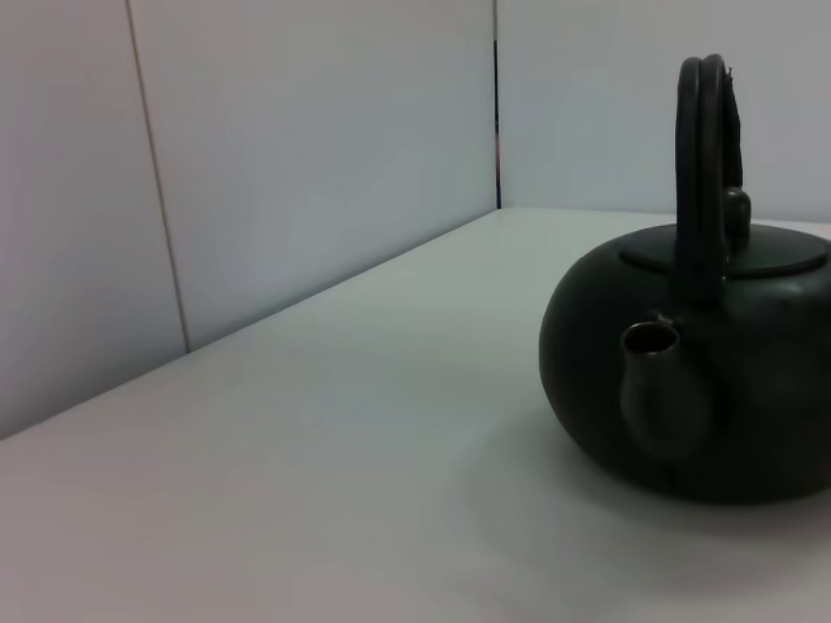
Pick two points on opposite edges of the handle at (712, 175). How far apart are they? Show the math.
Real size ~ 8.3 cm
Opposite edges: (710, 302), (715, 55)
Size in pixels = sqrt((715 - 710)**2 + (302 - 55)**2) = 247 px
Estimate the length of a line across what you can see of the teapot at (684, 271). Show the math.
Real size ~ 15.2 cm
Opposite edges: (684, 61), (684, 497)
Size in pixels = 497 - 61 = 436 px
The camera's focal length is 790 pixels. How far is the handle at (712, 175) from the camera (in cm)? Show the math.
Depth = focal length * real size / size in pixels = 790 * 8.3 / 247 = 26.5 cm
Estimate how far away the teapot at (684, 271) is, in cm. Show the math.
Depth = focal length * real size / size in pixels = 790 * 15.2 / 436 = 27.5 cm
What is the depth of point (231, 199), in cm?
50.2
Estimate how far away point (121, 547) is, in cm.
29.7
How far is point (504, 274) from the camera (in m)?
0.583
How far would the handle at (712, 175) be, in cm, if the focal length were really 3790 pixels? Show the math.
Depth = focal length * real size / size in pixels = 3790 * 8.3 / 247 = 127.4 cm
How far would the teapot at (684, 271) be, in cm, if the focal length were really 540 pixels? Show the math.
Depth = focal length * real size / size in pixels = 540 * 15.2 / 436 = 18.8 cm
